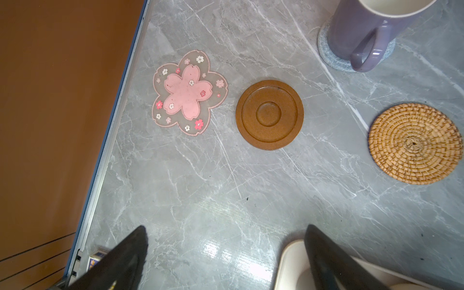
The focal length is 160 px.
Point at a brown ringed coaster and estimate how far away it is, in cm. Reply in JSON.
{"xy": [270, 115], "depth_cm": 27.1}
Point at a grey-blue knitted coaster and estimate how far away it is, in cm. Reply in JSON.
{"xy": [329, 54], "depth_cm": 26.4}
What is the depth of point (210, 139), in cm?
29.2
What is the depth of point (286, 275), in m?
0.242
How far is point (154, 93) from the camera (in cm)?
32.6
